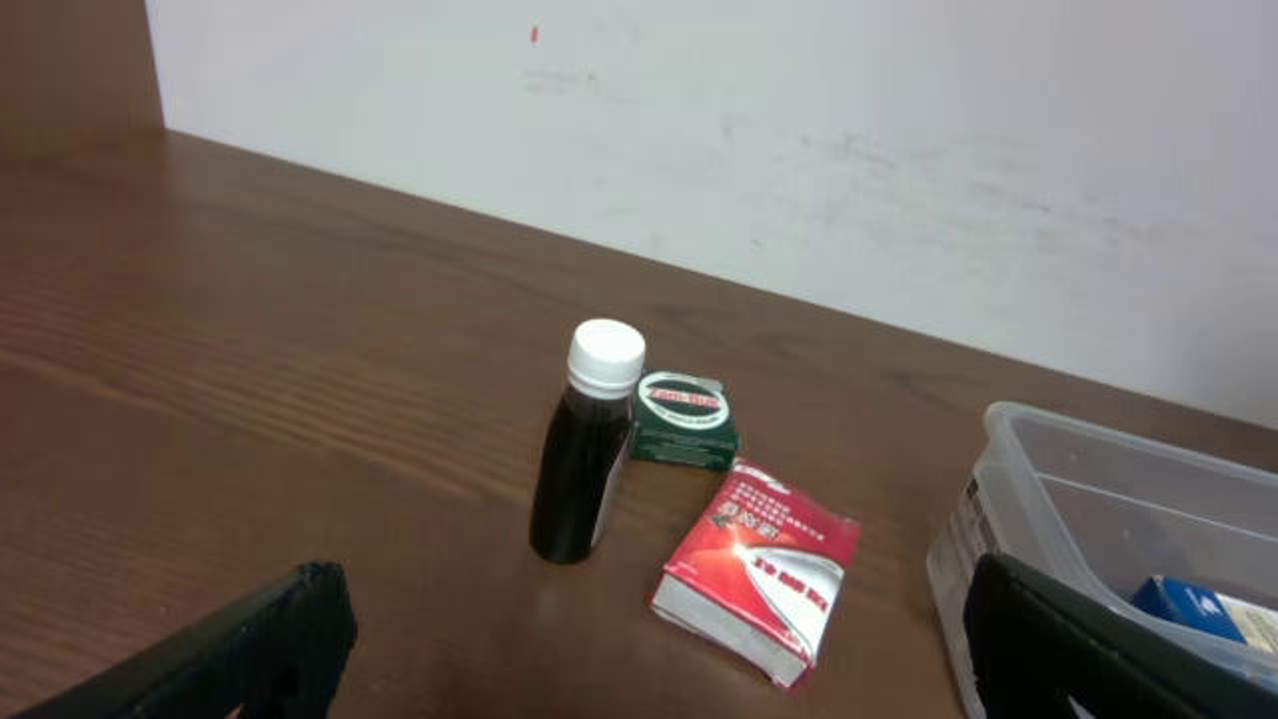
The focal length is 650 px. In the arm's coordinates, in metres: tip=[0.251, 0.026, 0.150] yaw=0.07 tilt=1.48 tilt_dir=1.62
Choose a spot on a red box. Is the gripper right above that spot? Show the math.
Red box: pixel (751, 580)
Where the gripper would land: below the picture
Gap right in the picture ≈ 0.079 m
Gap up in the picture ≈ 0.121 m
Picture right, in the arm's axes = (cos(yaw), sin(yaw)) = (cos(0.07), sin(0.07)) = (0.998, 0.070)
Picture up, in the arm's axes = (-sin(yaw), cos(yaw)) = (-0.070, 0.998)
Move = gap right × picture right + gap up × picture up = 0.079 × (0.998, 0.070) + 0.121 × (-0.070, 0.998) = (0.070, 0.126) m
Target = tip + move = (0.251, 0.026) + (0.070, 0.126) = (0.321, 0.152) m
Length of the move = √(0.070² + 0.126²) = 0.144 m
Lined up (within 0.02 m)? 0.144 ≥ 0.02, so no
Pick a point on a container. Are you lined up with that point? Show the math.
Container: pixel (1111, 508)
Where the gripper would land: below the picture
Gap right in the picture ≈ 0.268 m
Gap up in the picture ≈ 0.176 m
Picture right, in the arm's axes = (cos(yaw), sin(yaw)) = (cos(0.07), sin(0.07)) = (0.998, 0.070)
Picture up, in the arm's axes = (-sin(yaw), cos(yaw)) = (-0.070, 0.998)
Move = gap right × picture right + gap up × picture up = 0.268 × (0.998, 0.070) + 0.176 × (-0.070, 0.998) = (0.255, 0.194) m
Target = tip + move = (0.251, 0.026) + (0.255, 0.194) = (0.506, 0.220) m
Length of the move = √(0.255² + 0.194²) = 0.320 m
Lined up (within 0.02 m)? 0.320 ≥ 0.02, so no
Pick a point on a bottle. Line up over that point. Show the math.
Bottle: pixel (588, 436)
Where the gripper would land: below the picture
Gap right in the picture ≈ -0.002 m
Gap up in the picture ≈ 0.145 m
Picture right, in the arm's axes = (cos(yaw), sin(yaw)) = (cos(0.07), sin(0.07)) = (0.998, 0.070)
Picture up, in the arm's axes = (-sin(yaw), cos(yaw)) = (-0.070, 0.998)
Move = gap right × picture right + gap up × picture up = -0.002 × (0.998, 0.070) + 0.145 × (-0.070, 0.998) = (-0.012, 0.145) m
Target = tip + move = (0.251, 0.026) + (-0.012, 0.145) = (0.239, 0.171) m
Length of the move = √((-0.012)² + 0.145²) = 0.145 m
Lined up to begin with (within 0.02 m)? 0.145 ≥ 0.02, so no
